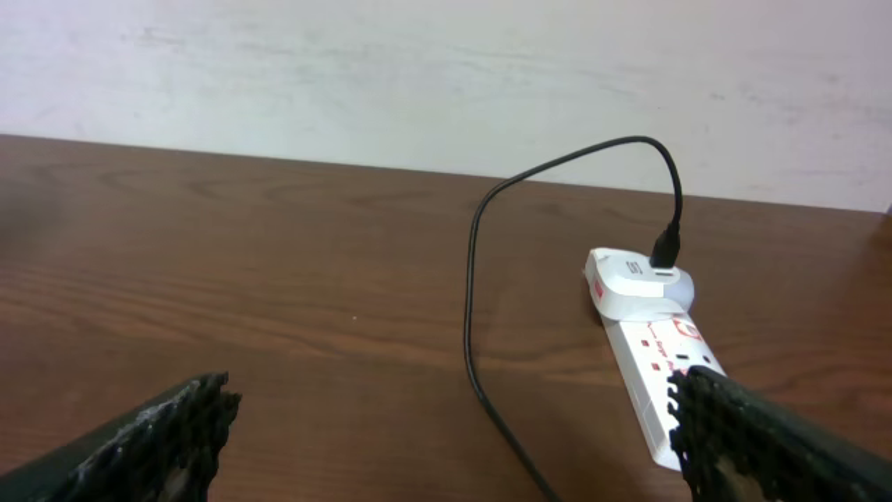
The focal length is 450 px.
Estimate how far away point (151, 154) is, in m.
0.609
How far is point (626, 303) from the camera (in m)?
0.325
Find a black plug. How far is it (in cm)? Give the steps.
Pixel: (666, 244)
Edge pixels: (660, 268), (674, 223)
Size in pixels = sqrt((674 - 660)^2 + (268 - 223)^2) = 47 px
Actual size ≈ 3.5 cm
Distance = focal length * actual size / size in pixels = 450 * 3.5 / 47 = 33.5 cm
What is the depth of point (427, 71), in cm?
55.2
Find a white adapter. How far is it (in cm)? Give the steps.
Pixel: (643, 294)
Edge pixels: (619, 366), (700, 335)
Size in pixels = sqrt((700 - 619)^2 + (366 - 335)^2) = 87 px
Actual size ≈ 5.9 cm
Distance = focal length * actual size / size in pixels = 450 * 5.9 / 87 = 30.5 cm
